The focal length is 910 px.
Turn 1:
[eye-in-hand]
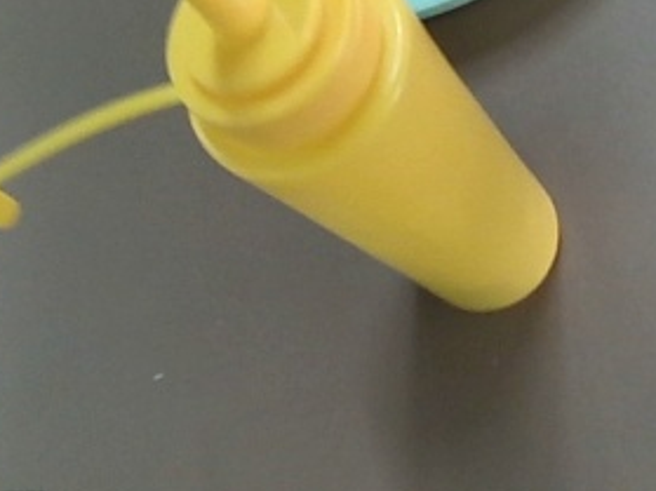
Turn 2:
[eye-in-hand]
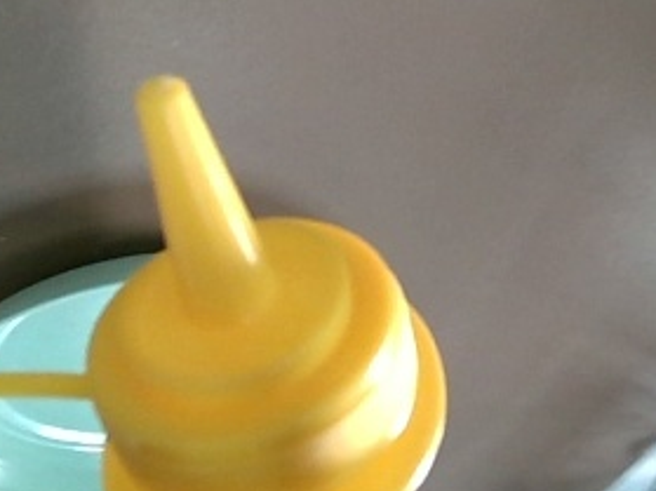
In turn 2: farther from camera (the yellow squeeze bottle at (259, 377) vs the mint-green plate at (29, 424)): The mint-green plate.
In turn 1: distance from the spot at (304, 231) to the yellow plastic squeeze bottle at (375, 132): 16cm.
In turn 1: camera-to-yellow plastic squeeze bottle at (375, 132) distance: 16cm.
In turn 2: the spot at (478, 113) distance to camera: 36cm.
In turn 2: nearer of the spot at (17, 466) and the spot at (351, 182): The spot at (351, 182).
